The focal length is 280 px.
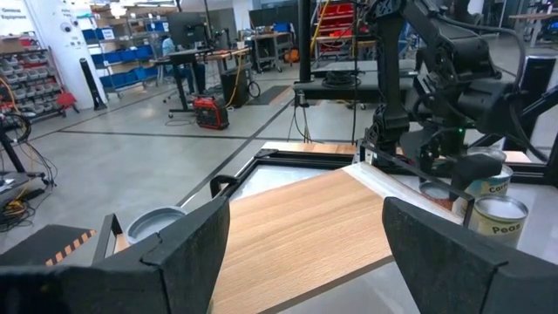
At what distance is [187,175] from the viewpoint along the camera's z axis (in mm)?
2723

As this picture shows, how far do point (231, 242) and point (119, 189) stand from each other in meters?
2.69

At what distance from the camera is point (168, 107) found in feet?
16.15

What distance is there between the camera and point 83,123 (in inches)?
186.72

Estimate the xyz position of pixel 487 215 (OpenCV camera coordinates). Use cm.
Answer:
(30.8, 8.4, 41.7)

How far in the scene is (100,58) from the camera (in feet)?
17.59

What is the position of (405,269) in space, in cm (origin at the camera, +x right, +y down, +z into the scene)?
(4.0, 3.5, 9.1)

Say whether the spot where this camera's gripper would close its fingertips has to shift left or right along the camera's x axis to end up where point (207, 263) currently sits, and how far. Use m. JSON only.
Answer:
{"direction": "left", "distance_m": 0.032}

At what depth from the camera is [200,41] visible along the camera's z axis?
13.127ft

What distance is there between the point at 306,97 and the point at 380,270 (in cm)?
84.5

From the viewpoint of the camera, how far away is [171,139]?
361.1 cm

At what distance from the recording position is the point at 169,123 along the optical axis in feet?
13.81

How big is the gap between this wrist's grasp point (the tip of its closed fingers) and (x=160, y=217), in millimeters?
254

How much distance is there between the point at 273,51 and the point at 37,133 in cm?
451.7

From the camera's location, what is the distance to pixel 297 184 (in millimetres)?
450

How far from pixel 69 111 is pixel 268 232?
652.2 centimetres

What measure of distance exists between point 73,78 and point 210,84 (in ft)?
8.51

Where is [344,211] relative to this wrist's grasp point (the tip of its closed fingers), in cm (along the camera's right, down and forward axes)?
(7.4, 5.0, 26.5)

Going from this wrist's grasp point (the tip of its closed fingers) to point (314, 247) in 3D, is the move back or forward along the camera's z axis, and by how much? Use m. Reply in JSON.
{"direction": "forward", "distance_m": 0.212}

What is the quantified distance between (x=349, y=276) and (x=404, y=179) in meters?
0.49

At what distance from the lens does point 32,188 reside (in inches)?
105.52

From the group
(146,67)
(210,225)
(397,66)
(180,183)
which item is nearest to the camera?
(210,225)

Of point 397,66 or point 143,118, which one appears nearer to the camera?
point 397,66

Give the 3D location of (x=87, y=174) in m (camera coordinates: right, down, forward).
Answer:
(-2.040, 0.161, 2.945)

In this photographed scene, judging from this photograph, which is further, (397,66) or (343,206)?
(397,66)

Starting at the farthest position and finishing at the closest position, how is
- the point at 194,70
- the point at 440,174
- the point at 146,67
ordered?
the point at 146,67 > the point at 194,70 > the point at 440,174

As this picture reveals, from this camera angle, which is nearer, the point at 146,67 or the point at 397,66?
the point at 397,66
